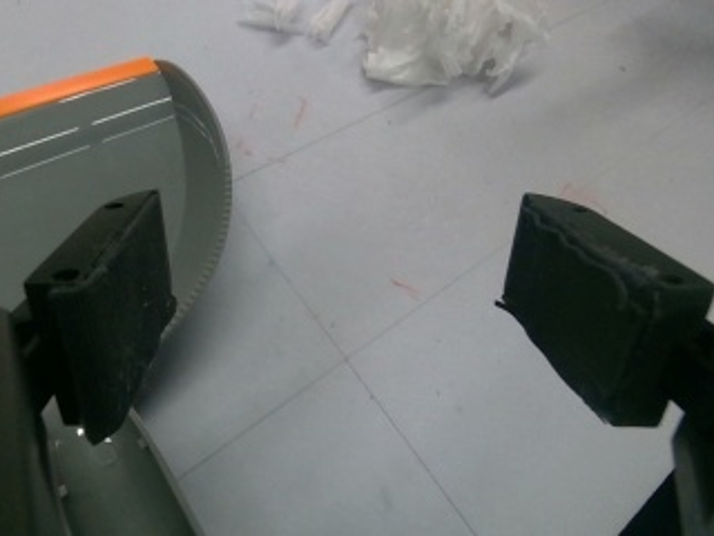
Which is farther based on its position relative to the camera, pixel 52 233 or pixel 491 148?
pixel 491 148

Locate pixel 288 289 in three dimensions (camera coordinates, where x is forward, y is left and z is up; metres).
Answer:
(0.195, 0.028, -0.009)

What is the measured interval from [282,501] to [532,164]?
0.199 m

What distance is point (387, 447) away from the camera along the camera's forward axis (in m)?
0.177

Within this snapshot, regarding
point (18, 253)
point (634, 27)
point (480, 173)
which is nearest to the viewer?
point (18, 253)

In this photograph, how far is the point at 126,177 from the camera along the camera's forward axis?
7.82 inches

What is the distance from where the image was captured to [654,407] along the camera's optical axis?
84mm

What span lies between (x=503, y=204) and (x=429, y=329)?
0.079 meters

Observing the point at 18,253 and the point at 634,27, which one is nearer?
the point at 18,253

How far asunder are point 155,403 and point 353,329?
0.259 ft

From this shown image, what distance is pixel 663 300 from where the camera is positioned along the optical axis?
75 mm

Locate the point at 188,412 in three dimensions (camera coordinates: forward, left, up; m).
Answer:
(0.166, 0.059, -0.051)

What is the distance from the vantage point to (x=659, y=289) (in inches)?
2.98

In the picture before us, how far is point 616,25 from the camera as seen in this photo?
0.330 metres

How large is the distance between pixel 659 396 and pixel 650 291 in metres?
0.019

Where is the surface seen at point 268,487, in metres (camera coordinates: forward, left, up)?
(0.161, 0.030, -0.074)

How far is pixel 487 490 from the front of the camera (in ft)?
0.585

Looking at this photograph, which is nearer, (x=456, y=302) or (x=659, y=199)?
(x=456, y=302)

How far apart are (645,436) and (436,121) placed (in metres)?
0.169

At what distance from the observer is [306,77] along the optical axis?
0.250 m

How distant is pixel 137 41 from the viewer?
0.236 m

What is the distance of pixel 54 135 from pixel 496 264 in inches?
7.88

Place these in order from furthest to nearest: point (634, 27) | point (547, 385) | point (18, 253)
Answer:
point (634, 27), point (547, 385), point (18, 253)
